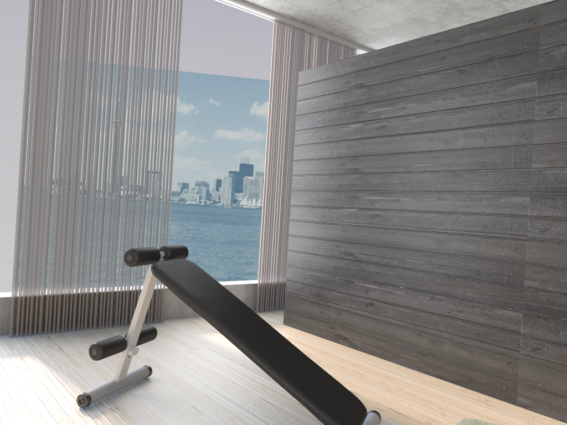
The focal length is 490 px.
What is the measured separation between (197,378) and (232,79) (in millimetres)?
32056

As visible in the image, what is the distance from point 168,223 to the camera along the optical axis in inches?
156

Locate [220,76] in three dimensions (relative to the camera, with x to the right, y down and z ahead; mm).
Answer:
(-4216, -9119, 32940)

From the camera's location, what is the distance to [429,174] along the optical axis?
3096 millimetres

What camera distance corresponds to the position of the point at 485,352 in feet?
9.05

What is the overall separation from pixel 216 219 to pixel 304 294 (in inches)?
1158

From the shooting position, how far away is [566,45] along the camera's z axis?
251 cm

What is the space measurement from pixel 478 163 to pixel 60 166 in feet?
9.03

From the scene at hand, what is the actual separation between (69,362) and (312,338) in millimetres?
1713

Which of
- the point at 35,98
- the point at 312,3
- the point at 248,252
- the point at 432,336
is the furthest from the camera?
the point at 248,252

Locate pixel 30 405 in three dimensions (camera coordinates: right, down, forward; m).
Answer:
(-1.16, 0.88, 2.24)

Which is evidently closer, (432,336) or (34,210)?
(432,336)

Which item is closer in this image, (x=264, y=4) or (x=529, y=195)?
(x=529, y=195)

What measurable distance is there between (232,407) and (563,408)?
5.37ft

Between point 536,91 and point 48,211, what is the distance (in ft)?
10.3

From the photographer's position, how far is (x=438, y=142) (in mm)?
3060

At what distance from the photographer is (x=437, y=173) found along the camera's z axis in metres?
3.05

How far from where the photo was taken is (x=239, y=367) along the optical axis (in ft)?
9.70

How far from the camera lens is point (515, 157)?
2677mm

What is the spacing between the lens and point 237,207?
109ft

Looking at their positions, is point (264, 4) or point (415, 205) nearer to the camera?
point (415, 205)

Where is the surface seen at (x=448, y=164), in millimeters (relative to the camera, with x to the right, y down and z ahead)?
(1006, -292, 2998)

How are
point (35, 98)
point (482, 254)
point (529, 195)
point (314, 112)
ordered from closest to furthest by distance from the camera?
point (529, 195)
point (482, 254)
point (35, 98)
point (314, 112)
